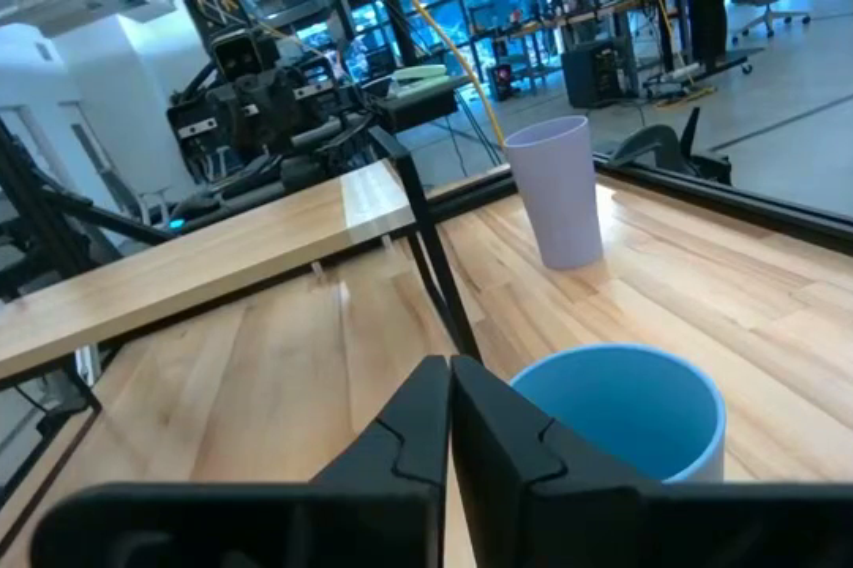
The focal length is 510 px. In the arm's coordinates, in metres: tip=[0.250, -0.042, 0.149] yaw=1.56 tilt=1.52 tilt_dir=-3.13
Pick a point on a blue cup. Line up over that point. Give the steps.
Blue cup: pixel (632, 396)
Where the gripper would land: below the image
Error right in the image ≈ 0.059 m
Error up in the image ≈ 0.084 m
Image right, in the arm's axes = (cos(yaw), sin(yaw)) = (cos(1.56), sin(1.56)) = (0.011, 1.000)
Image up, in the arm's axes = (-sin(yaw), cos(yaw)) = (-1.000, 0.011)
Move = error right · image right + error up · image up = 0.059 · (0.011, 1.000) + 0.084 · (-1.000, 0.011) = (-0.083, 0.060) m
Target = tip + move = (0.250, -0.042) + (-0.083, 0.060) = (0.167, 0.018) m
Length of the move = √((-0.083)² + 0.060²) = 0.102 m
Lined up before the move (within 0.02 m)? 0.102 ≥ 0.02, so no
